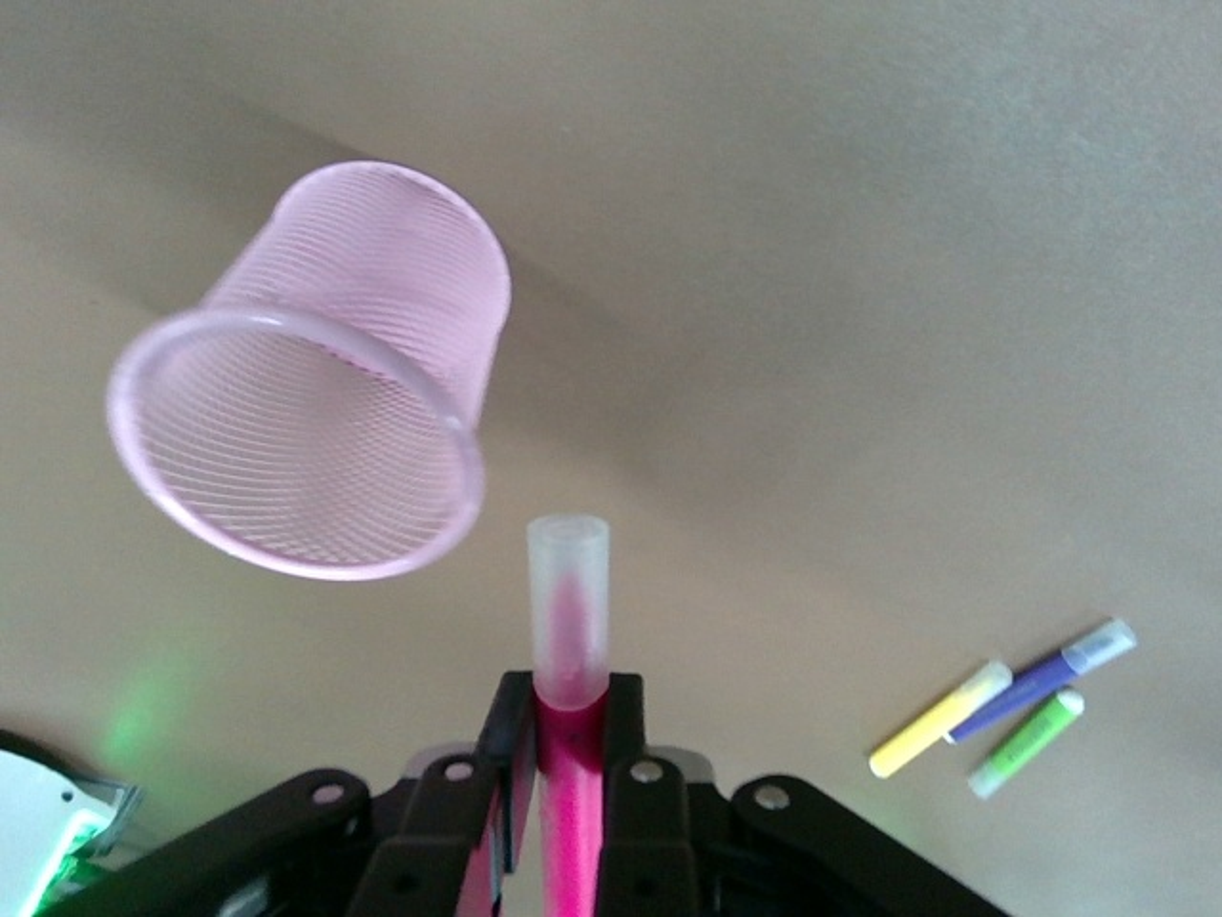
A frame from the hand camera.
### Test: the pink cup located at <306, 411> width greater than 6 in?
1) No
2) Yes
1)

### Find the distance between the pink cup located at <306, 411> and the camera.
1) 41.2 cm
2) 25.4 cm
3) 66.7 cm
2)

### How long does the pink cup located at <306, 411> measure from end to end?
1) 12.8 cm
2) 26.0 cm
1)

